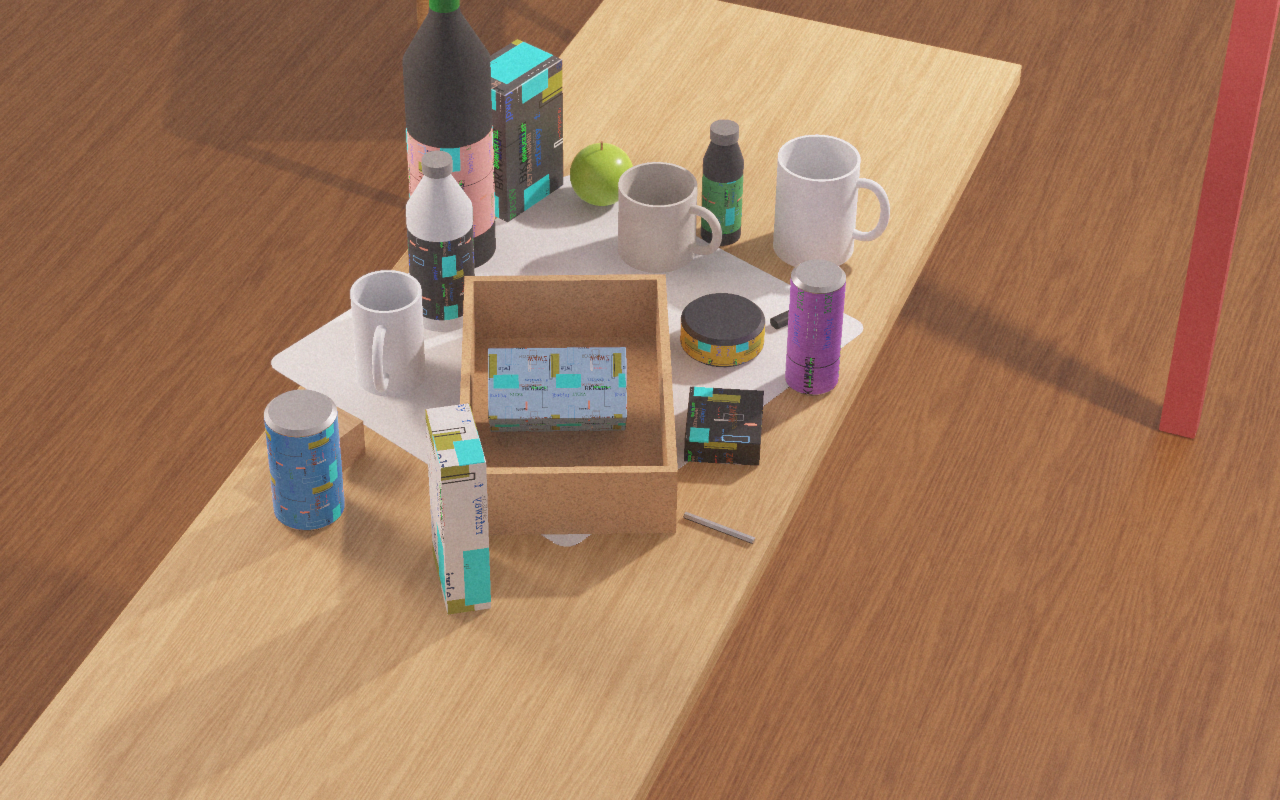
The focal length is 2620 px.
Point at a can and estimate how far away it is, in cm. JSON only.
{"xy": [722, 330], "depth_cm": 261.1}
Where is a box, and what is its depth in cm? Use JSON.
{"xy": [724, 426], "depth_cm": 250.7}
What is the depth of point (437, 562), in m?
2.37
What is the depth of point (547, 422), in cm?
249.0
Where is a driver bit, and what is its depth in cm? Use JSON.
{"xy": [719, 527], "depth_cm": 243.1}
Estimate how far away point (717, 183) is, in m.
2.73
